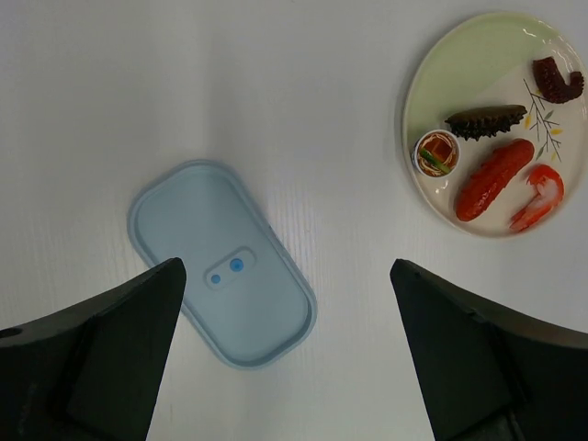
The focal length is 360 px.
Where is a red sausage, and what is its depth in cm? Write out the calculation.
Position in the image: (487, 183)
Edges: (457, 216), (526, 140)
Span in pixels = sqrt((526 - 457)**2 + (216 - 140)**2) = 103 px
Physical span ~ 9.3 cm
Distance from the camera = focal length * physical span / span in pixels = 360 * 9.3 / 103 = 32.5 cm
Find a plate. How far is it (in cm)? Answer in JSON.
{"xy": [479, 66], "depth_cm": 32.9}
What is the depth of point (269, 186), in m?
0.308
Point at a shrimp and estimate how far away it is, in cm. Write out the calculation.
Position in the image: (544, 178)
Edges: (529, 226), (553, 169)
Span in pixels = sqrt((553 - 529)**2 + (226 - 169)**2) = 62 px
Physical span ~ 6.0 cm
Distance from the camera = focal length * physical span / span in pixels = 360 * 6.0 / 62 = 34.8 cm
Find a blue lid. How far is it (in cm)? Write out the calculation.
Position in the image: (250, 302)
Edges: (163, 178), (281, 355)
Span in pixels = sqrt((281 - 163)**2 + (355 - 178)**2) = 213 px
Physical span ~ 18.4 cm
Distance from the camera = focal length * physical span / span in pixels = 360 * 18.4 / 213 = 31.1 cm
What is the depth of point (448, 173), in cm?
31.2
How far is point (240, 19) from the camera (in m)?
0.289
